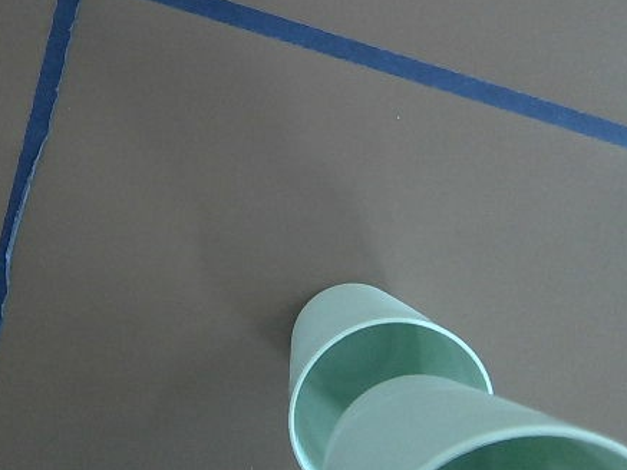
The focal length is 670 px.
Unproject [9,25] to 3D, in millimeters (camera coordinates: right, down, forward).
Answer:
(-132, -91, 280)

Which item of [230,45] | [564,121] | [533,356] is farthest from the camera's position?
[533,356]

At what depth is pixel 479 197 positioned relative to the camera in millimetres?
326

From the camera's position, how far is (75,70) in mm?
288

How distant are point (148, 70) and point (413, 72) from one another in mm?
122

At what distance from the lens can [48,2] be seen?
0.919 ft

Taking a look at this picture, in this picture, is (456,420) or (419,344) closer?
(456,420)

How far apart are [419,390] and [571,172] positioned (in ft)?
0.552

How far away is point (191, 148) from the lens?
30.2cm

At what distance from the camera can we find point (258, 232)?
0.314 meters

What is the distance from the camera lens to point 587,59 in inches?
12.60

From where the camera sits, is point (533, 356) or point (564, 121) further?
point (533, 356)

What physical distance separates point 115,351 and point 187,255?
5.7 centimetres

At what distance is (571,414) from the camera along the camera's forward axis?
0.356 metres

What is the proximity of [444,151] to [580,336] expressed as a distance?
121 mm

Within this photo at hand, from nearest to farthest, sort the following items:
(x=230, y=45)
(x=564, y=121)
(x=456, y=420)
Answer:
(x=456, y=420) < (x=230, y=45) < (x=564, y=121)

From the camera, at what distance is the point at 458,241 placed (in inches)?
12.96

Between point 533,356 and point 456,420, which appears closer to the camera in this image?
point 456,420

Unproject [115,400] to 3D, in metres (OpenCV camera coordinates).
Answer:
(-0.095, 0.079, 0.319)

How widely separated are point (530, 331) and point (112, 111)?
9.07 inches

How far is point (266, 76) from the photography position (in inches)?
11.81

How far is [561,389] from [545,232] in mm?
83

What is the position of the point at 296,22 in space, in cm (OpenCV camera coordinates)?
(-0.8, -9.6, 29.7)
